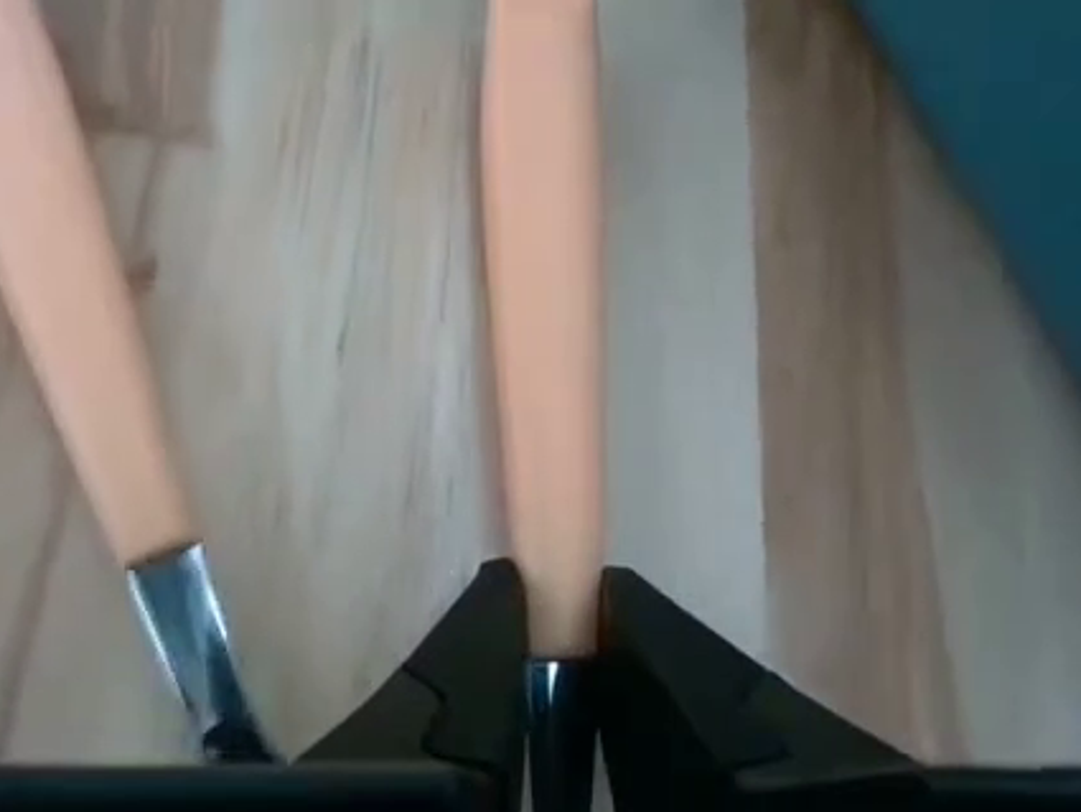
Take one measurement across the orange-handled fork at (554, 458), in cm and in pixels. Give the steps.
Actual size ≈ 1.4 cm
Endpoints: (502, 458), (601, 458)
Apparent size = 601 − 502 = 99 px
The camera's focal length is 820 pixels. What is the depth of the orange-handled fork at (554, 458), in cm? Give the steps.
Distance = focal length × actual size / apparent size = 820 × 1.4 / 99 = 11.6 cm
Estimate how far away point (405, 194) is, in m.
0.126
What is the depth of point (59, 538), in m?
0.108
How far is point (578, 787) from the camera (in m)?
0.095
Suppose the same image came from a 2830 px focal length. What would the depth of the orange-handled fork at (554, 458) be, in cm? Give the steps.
Distance = focal length × actual size / apparent size = 2830 × 1.4 / 99 = 40.0 cm
